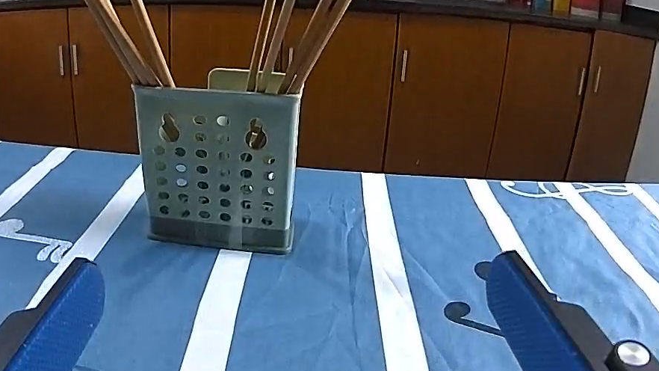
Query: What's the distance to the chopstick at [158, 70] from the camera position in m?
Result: 0.343 meters
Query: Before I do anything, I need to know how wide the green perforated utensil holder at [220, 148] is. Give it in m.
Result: 0.128 meters
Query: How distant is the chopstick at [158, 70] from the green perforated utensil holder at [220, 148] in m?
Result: 0.078 meters
